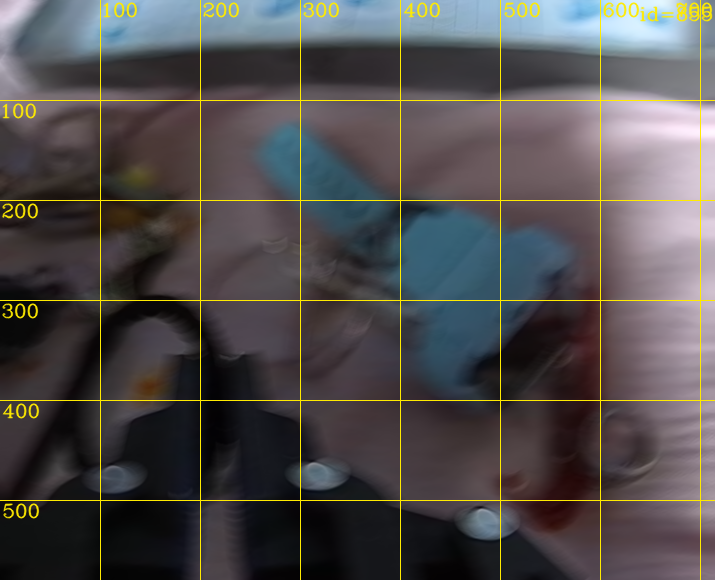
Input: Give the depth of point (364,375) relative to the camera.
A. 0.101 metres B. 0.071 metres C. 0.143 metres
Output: C.
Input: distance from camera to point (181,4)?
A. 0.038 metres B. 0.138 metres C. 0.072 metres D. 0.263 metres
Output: D.
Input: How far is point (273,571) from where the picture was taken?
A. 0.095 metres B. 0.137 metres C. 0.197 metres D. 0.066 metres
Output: D.
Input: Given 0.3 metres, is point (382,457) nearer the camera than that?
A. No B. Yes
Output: B.
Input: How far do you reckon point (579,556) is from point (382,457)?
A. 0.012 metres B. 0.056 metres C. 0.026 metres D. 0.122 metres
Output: B.
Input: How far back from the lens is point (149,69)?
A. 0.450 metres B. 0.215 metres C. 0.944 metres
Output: B.
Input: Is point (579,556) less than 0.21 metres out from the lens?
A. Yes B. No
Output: A.
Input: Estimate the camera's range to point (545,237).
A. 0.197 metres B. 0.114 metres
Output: B.
